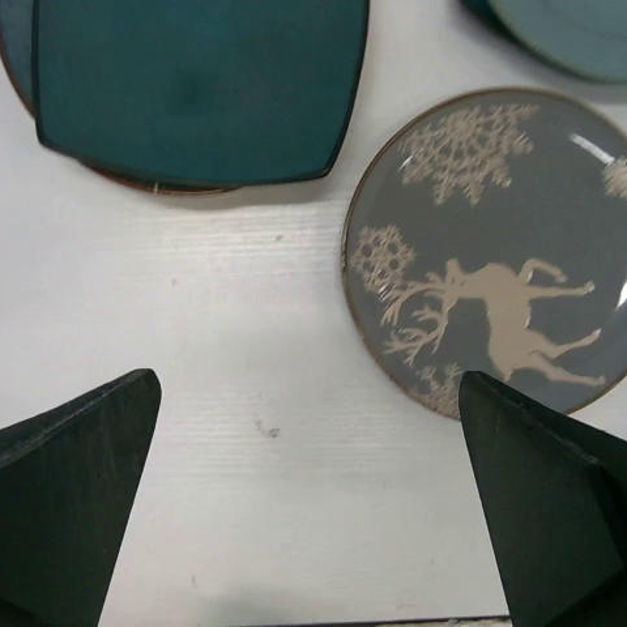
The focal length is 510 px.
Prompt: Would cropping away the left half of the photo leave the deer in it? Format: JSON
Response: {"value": "yes"}

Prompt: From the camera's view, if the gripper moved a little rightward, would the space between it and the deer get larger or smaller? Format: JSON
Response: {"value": "smaller"}

